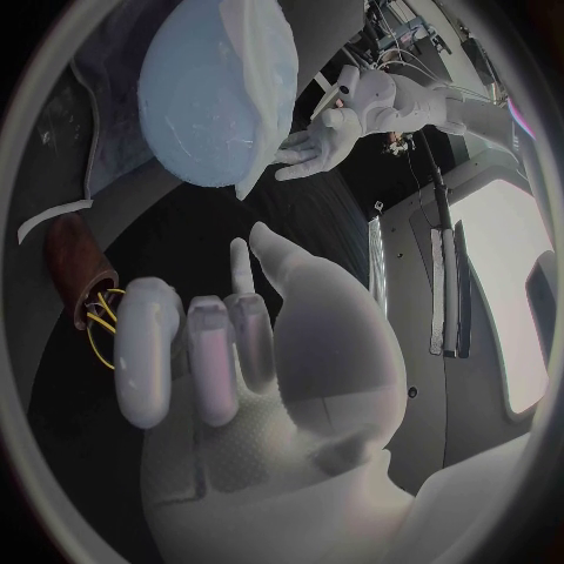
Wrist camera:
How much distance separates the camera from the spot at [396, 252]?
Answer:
That's 1.86 metres.
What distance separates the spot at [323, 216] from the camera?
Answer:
Close to 1.46 metres.
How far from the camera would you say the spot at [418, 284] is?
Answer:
Its depth is about 1.35 metres.
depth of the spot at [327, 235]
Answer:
Its depth is about 1.42 metres.
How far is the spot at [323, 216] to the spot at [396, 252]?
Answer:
Somewhere around 1.32 metres.
